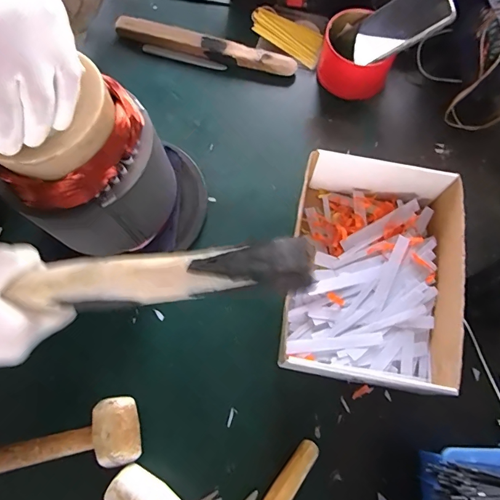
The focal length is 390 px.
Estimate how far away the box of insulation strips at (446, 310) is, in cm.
44.6
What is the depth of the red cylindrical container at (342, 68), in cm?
55.4
